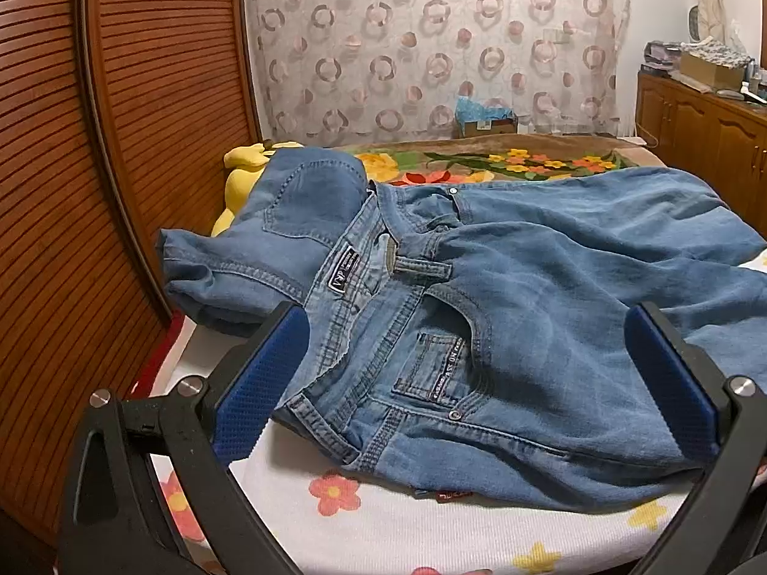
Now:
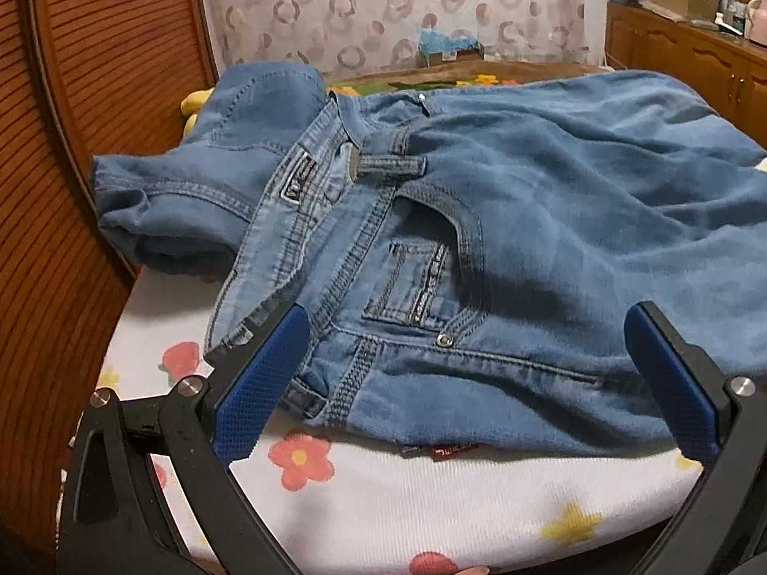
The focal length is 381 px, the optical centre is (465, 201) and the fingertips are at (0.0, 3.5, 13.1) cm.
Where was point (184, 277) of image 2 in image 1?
[236, 338]
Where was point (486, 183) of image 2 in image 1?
[499, 292]
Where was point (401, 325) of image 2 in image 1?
[422, 401]
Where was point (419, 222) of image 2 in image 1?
[443, 317]
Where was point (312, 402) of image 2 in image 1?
[349, 452]
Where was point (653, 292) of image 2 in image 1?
[630, 385]
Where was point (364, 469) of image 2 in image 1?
[384, 504]
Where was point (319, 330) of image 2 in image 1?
[357, 398]
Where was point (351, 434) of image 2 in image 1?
[377, 478]
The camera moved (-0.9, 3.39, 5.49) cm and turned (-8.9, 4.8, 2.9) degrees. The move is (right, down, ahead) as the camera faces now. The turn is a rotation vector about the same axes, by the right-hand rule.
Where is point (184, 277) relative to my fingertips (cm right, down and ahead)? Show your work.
In image 1: (236, 338)
Lens distortion: too large to triangulate
Depth by eye ≈ 22.4 cm
Right of the camera ≈ -21.1 cm
Down from the camera ≈ 5.7 cm
From the fingertips = (right, down, depth) − fingertips = (-21.1, 5.7, 22.4) − (0.0, 3.5, 13.1) = (-21.1, 2.2, 9.3) cm
Between the fingers? no
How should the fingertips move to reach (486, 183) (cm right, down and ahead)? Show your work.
In image 1: (499, 292)
Lens distortion: small
Without the rotation = (499, 292) rotated by (8.9, -4.8, -2.9) degrees = (469, 230)
Parallax in y = 230 − 183 = 47 px
Pixels from centre = 230 − 201 = 29 px
Depth = (focal length × move down − pixels from centre × move ahead) / parallax = (381 × 3.39 − 29 × 5.49) / 47 = (1291.59 − 159.21) / 47 = 1132.38 / 47 = 24.1 cm
Right of the camera = (x − centre x) × depth / focal length = (486 − 465) × 24.1 / 381 = 1.3 cm
Down from the camera = (y − centre y) × depth / focal length = (183 − 201) × 24.1 / 381 = -1.1 cm
From the fingertips = (right, down, depth) − fingertips = (1.3, -1.1, 24.1) − (0.0, 3.5, 13.1) = (1.3, -4.6, 11.0) cm
Between the fingers? no
